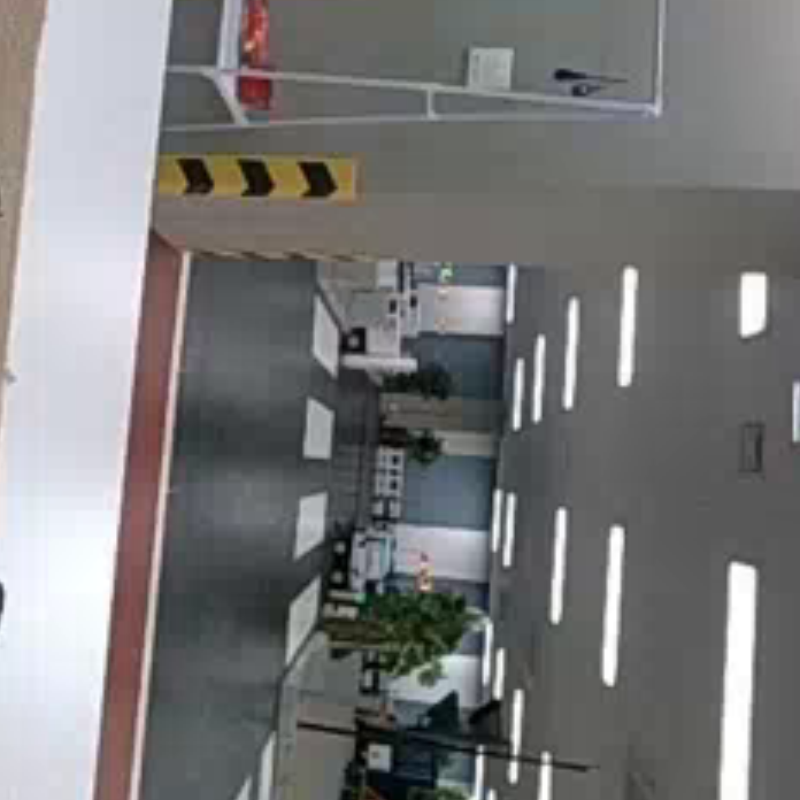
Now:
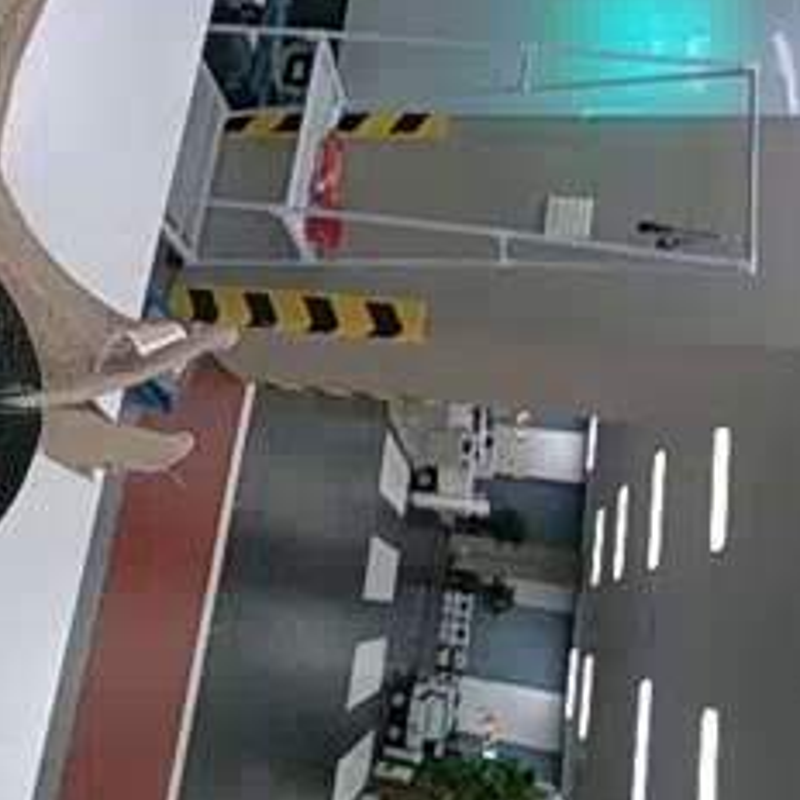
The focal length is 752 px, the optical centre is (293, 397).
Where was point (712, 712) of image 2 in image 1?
[618, 527]
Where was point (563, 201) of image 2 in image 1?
[485, 52]
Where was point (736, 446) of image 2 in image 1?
[642, 285]
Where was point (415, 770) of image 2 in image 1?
[359, 608]
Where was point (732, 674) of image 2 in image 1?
[637, 492]
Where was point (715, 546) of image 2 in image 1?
[624, 382]
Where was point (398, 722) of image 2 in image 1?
[341, 567]
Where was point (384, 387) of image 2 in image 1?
[318, 248]
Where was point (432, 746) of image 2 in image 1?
[373, 585]
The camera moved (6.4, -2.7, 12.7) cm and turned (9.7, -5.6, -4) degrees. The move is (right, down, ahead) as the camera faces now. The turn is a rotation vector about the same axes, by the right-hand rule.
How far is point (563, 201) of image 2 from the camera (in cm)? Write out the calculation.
Match in image 1: (485, 52)
Lens distortion: small
With the camera's turn undone = (485, 52) rotated by (-9.7, 5.6, 4) degrees = (571, 204)
Parallax in x = 571 - 563 = 8 px, too small to triangulate
Depth ≈ 207.8 cm
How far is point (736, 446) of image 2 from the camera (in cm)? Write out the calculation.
Match in image 1: (642, 285)
Lens distortion: small
With the camera's turn undone = (642, 285) rotated by (-9.7, 5.6, 4) degrees = (735, 439)
Parallax in y = 439 - 446 = -7 px, too small to triangulate
Depth ≈ 545.1 cm
